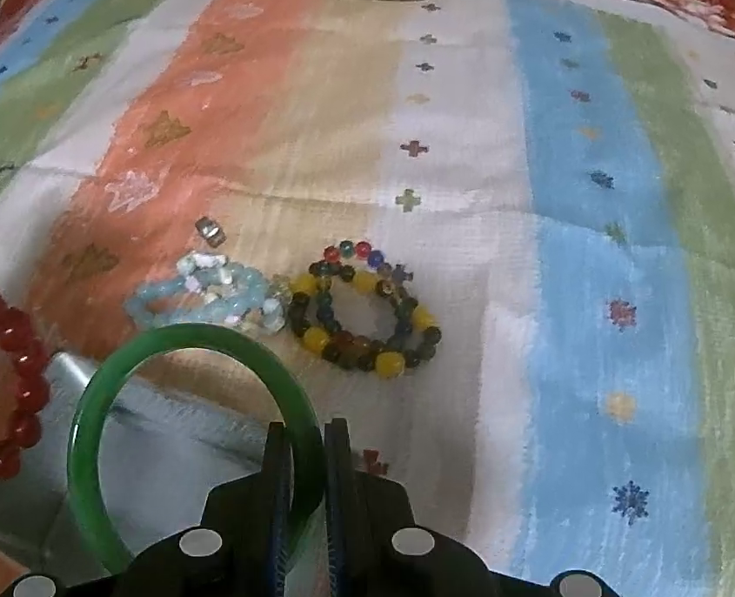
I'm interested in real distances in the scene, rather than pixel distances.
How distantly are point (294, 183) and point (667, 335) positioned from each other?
0.26m

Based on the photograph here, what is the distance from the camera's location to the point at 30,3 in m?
0.54

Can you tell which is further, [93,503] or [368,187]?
[368,187]

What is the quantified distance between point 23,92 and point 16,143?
0.09 metres

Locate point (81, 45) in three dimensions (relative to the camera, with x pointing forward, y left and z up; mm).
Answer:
(468, 298, 275)

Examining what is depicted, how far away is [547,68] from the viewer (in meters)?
0.45

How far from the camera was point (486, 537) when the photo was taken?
0.22m

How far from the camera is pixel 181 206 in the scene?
0.34 metres

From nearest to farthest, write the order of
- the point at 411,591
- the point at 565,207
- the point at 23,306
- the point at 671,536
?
the point at 411,591, the point at 671,536, the point at 23,306, the point at 565,207

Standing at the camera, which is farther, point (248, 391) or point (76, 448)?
point (248, 391)

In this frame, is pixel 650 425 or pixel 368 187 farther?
pixel 368 187

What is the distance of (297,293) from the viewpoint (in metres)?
0.30

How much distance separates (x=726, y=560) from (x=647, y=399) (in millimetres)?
105

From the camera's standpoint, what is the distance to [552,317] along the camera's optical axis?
294 mm

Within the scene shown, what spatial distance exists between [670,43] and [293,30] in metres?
0.45

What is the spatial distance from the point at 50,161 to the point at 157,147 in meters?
0.09

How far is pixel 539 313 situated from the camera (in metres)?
0.29

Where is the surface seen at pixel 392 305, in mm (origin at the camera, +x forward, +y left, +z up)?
(297, -14, -4)

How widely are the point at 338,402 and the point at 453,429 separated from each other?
0.06 metres

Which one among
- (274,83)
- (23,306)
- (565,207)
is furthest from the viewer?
(274,83)

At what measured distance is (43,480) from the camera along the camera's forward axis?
19.8cm

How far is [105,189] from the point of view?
1.118 ft

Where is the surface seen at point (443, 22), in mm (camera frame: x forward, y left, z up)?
(484, -81, 276)
